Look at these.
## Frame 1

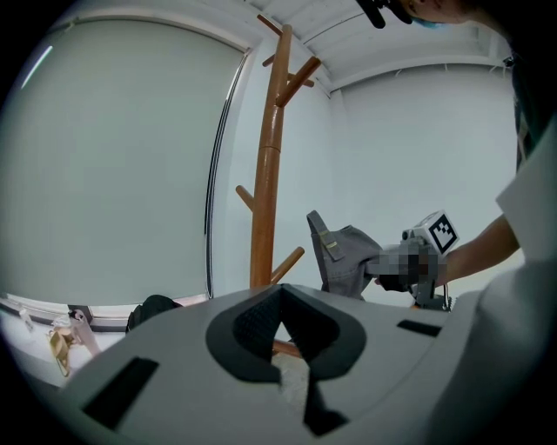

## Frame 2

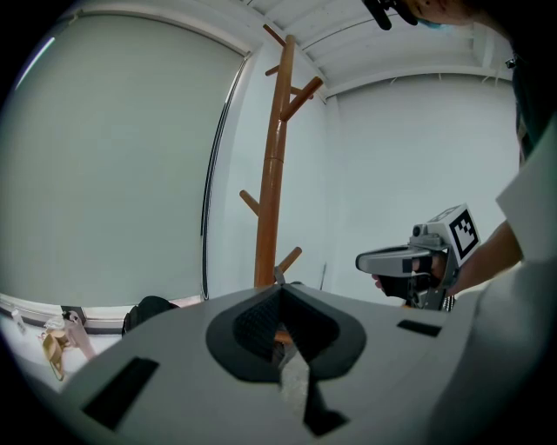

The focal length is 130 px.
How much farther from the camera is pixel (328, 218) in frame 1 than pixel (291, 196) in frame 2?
0.225 m
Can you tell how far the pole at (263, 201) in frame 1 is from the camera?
0.166 m
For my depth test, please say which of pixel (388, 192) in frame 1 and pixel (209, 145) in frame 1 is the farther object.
pixel (388, 192) in frame 1
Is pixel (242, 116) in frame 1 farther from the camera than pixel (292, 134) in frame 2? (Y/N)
N
